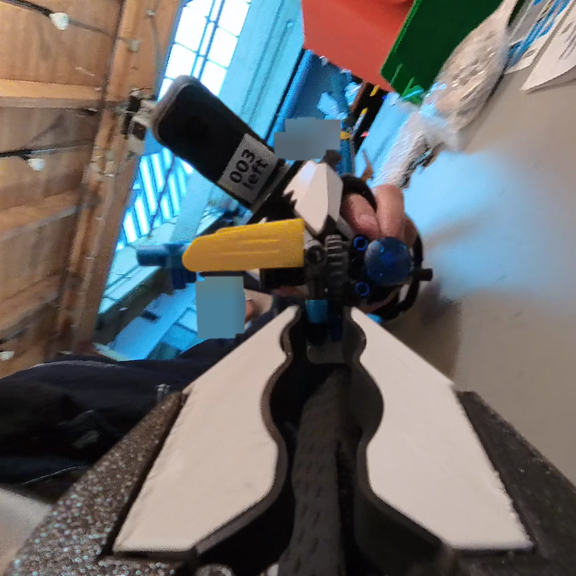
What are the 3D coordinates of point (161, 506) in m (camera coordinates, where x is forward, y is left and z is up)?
(0.066, 0.021, -0.037)

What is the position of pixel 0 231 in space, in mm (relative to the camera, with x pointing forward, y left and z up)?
(4265, 2650, 447)

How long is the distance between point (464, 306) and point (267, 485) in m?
0.223

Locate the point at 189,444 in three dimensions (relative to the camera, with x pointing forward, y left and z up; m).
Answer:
(0.079, 0.019, -0.031)

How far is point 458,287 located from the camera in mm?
279

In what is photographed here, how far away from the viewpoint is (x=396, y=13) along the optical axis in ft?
2.339

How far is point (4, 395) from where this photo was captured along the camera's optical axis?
0.421 meters

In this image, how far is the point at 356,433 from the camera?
0.989 ft

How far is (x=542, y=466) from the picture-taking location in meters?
0.068

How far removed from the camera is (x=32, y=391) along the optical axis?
425 millimetres

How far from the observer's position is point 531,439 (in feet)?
0.480

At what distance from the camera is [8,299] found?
16.774 feet

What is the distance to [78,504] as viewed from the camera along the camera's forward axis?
68 mm

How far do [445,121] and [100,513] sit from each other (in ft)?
1.522
